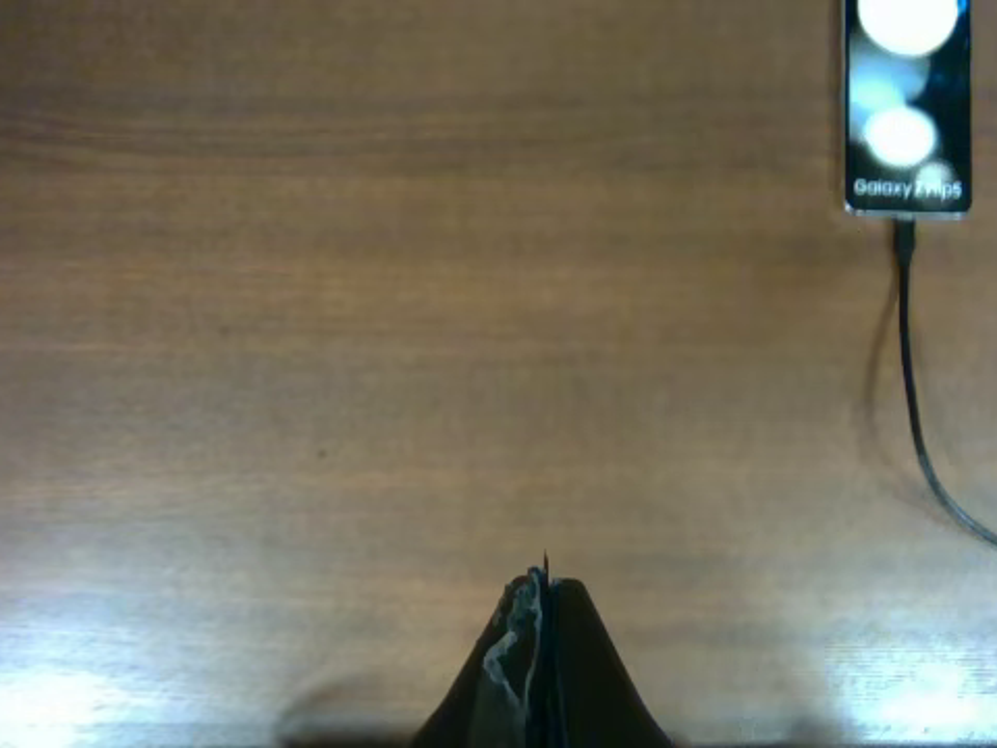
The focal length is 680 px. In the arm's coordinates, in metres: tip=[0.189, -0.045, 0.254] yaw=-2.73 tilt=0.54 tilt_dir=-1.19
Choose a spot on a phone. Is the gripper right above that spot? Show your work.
Phone: pixel (906, 34)
Spot straight below the gripper: (546, 480)
Offset right in the picture ≈ 0.199 m
Offset up in the picture ≈ 0.251 m
Picture right, in the arm's axes = (cos(yaw), sin(yaw)) = (cos(-2.73), sin(-2.73)) = (-0.916, -0.400)
Picture up, in the arm's axes = (-sin(yaw), cos(yaw)) = (0.400, -0.916)
Move = offset right * picture right + offset up * picture up = 0.199 * (-0.916, -0.400) + 0.251 * (0.400, -0.916) = (-0.082, -0.310) m
Target = tip + move = (0.189, -0.045) + (-0.082, -0.310) = (0.107, -0.355) m
Distance to move = sqrt((-0.082)^2 + (-0.310)^2) = 0.321 m
Lined up (within 0.02 m)? 0.321 >= 0.02, so no
